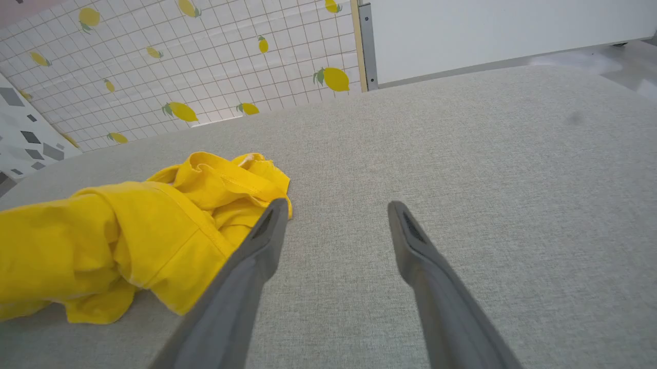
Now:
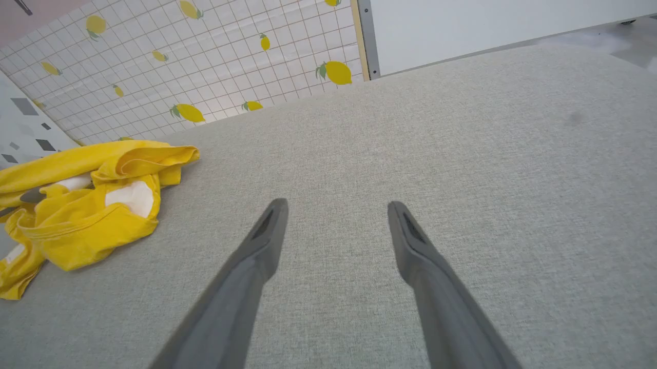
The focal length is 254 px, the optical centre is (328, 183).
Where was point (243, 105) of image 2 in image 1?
[238, 107]
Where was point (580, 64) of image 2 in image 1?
[579, 88]
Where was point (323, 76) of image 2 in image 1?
[321, 81]
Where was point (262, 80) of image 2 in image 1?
[258, 83]
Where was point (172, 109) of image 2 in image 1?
[165, 107]
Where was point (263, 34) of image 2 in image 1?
[261, 36]
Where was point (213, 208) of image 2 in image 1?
hidden
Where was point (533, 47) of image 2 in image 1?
[532, 68]
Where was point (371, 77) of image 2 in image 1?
[369, 85]
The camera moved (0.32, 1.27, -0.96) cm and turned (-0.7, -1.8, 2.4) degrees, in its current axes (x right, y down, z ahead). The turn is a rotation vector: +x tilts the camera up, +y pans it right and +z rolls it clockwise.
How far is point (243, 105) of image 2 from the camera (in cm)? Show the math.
In image 1: (238, 107)
Lens distortion: small
Corrected for the turn = (238, 107) rotated by (0.7, 1.8, -2.4) degrees = (243, 108)
Parallax in y = 108 - 105 = 3 px, too small to triangulate
Estimated depth ≈ 93.9 cm
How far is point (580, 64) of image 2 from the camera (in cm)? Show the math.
In image 1: (579, 88)
Lens distortion: too large to triangulate
Estimated depth ≈ 29.6 cm
